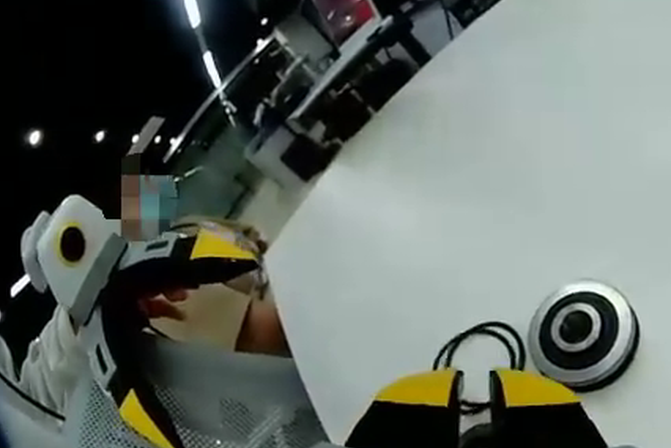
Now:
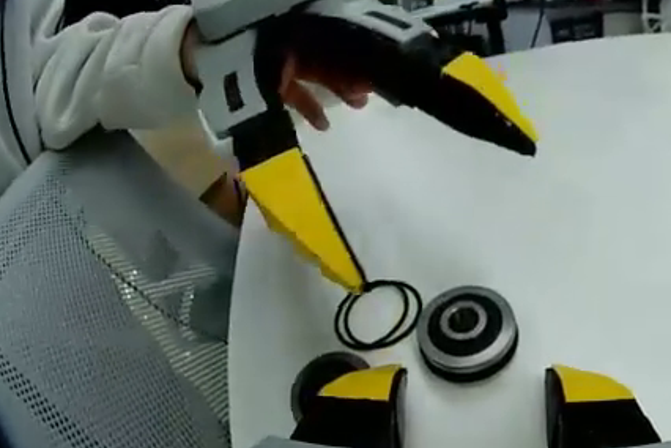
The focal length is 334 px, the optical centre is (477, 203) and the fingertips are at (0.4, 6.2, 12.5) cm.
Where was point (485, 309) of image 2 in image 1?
[593, 306]
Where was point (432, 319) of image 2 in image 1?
[542, 340]
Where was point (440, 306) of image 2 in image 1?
[543, 323]
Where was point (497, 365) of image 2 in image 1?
[627, 360]
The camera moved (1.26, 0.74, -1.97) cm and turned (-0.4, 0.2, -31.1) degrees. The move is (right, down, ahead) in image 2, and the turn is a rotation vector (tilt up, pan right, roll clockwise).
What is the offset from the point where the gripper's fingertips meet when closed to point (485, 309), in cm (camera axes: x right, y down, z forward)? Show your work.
In image 1: (593, 306)
Lens distortion: small
Corrected for the turn = (593, 306) rotated by (0.4, -0.2, 31.1) degrees = (522, 348)
Shift in y = 348 - 309 = 39 px
Pixels from centre = 348 - 203 = 145 px
Depth = (focal length * move down - pixels from centre * move ahead) / shift = (334 * 0.74 - 145 * (-1.97)) / 39 = (247.16 - (-285.65)) / 39 = 532.81 / 39 = 13.7 cm
Right of the camera ~ 0.4 cm
Down from the camera ~ 4.5 cm
From the fingertips = (right, down, depth) - fingertips = (0.4, 4.5, 13.7) - (0.4, 6.2, 12.5) = (0.0, -1.7, 1.2) cm
Between the fingers? maybe
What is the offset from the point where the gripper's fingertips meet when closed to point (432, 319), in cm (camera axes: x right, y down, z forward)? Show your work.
In image 1: (542, 340)
Lens distortion: too large to triangulate
Depth by eye ~ 13.6 cm
Right of the camera ~ -1.9 cm
Down from the camera ~ 4.9 cm
From the fingertips = (right, down, depth) - fingertips = (-1.9, 4.9, 13.6) - (0.4, 6.2, 12.5) = (-2.3, -1.3, 1.1) cm
Between the fingers? maybe
